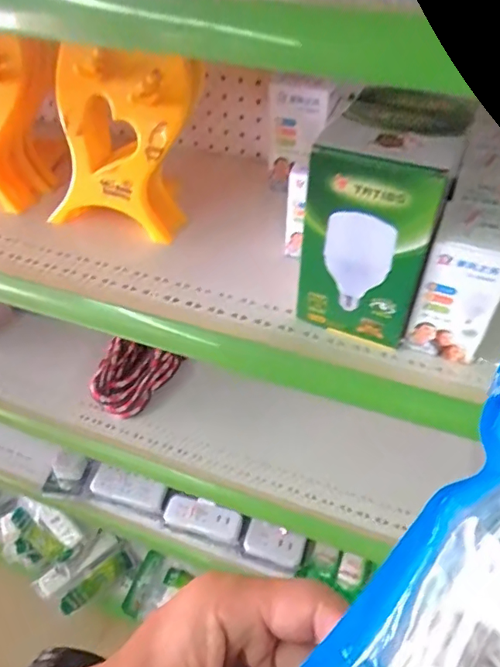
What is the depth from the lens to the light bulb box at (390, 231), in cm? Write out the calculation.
Edges: (412, 90), (338, 332)
Actual span across the line of sight ≈ 22.3 cm
Span in the image = √((412 - 338)² + (332 - 90)²) = 253 px
Focal length ≈ 510 px
Distance = focal length · actual span / span in the image = 510 · 22.3 / 253 = 45.0 cm
